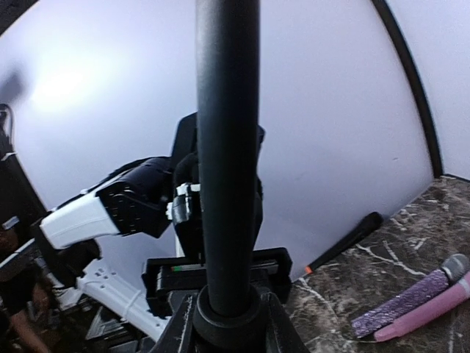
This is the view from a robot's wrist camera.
If I want to set a napkin beside the purple glitter microphone at [384, 319] on the side away from the thin black pole at [228, 44], which side of the purple glitter microphone at [384, 319] is that in the image, right or left?
Right.
If the thin black pole at [228, 44] slides right in the image, does the sideways gap between it and the purple glitter microphone at [384, 319] get smaller?
Yes.
Suppose you tipped the photo onto its side so its top edge faced right. Which of the thin black pole at [228, 44] or the purple glitter microphone at [384, 319] would sit nearer the right edge?
The thin black pole.
Would a camera move just long enough to touch the thin black pole at [228, 44] be too short to touch the purple glitter microphone at [384, 319]?
Yes.
